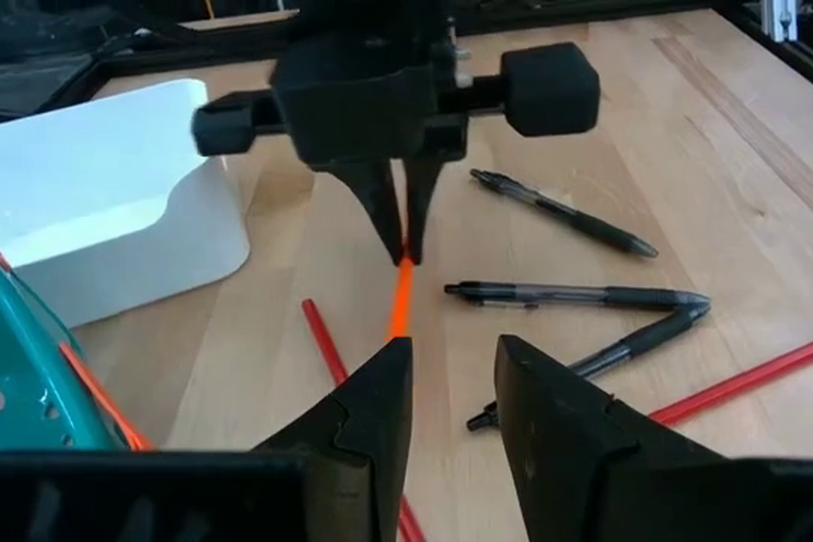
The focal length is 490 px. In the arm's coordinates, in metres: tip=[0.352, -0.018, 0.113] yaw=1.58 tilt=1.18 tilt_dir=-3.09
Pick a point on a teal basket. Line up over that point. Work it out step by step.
Teal basket: pixel (8, 396)
Where the gripper would land: below the image
Offset right in the image ≈ -0.243 m
Offset up in the image ≈ 0.081 m
Image right, in the arm's axes = (cos(yaw), sin(yaw)) = (cos(1.58), sin(1.58)) = (-0.009, 1.000)
Image up, in the arm's axes = (-sin(yaw), cos(yaw)) = (-1.000, -0.009)
Move = offset right · image right + offset up · image up = -0.243 · (-0.009, 1.000) + 0.081 · (-1.000, -0.009) = (-0.079, -0.244) m
Target = tip + move = (0.352, -0.018) + (-0.079, -0.244) = (0.273, -0.262) m
Distance to move = √((-0.079)² + (-0.244)²) = 0.256 m
Already lined up (within 0.02 m)? 0.256 ≥ 0.02, so no
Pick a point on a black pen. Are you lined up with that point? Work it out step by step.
Black pen: pixel (500, 182)
Where the gripper would land: below the image
Offset right in the image ≈ 0.041 m
Offset up in the image ≈ 0.234 m
Image right, in the arm's axes = (cos(yaw), sin(yaw)) = (cos(1.58), sin(1.58)) = (-0.009, 1.000)
Image up, in the arm's axes = (-sin(yaw), cos(yaw)) = (-1.000, -0.009)
Move = offset right · image right + offset up · image up = 0.041 · (-0.009, 1.000) + 0.234 · (-1.000, -0.009) = (-0.234, 0.039) m
Target = tip + move = (0.352, -0.018) + (-0.234, 0.039) = (0.118, 0.021) m
Distance to move = √((-0.234)² + 0.039²) = 0.237 m
Lined up (within 0.02 m)? 0.237 ≥ 0.02, so no
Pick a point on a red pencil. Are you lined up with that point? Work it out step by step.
Red pencil: pixel (319, 333)
Where the gripper would land: below the image
Offset right in the image ≈ -0.074 m
Offset up in the image ≈ 0.112 m
Image right, in the arm's axes = (cos(yaw), sin(yaw)) = (cos(1.58), sin(1.58)) = (-0.009, 1.000)
Image up, in the arm's axes = (-sin(yaw), cos(yaw)) = (-1.000, -0.009)
Move = offset right · image right + offset up · image up = -0.074 · (-0.009, 1.000) + 0.112 · (-1.000, -0.009) = (-0.111, -0.075) m
Target = tip + move = (0.352, -0.018) + (-0.111, -0.075) = (0.241, -0.093) m
Distance to move = √((-0.111)² + (-0.075)²) = 0.134 m
Lined up (within 0.02 m)? 0.134 ≥ 0.02, so no
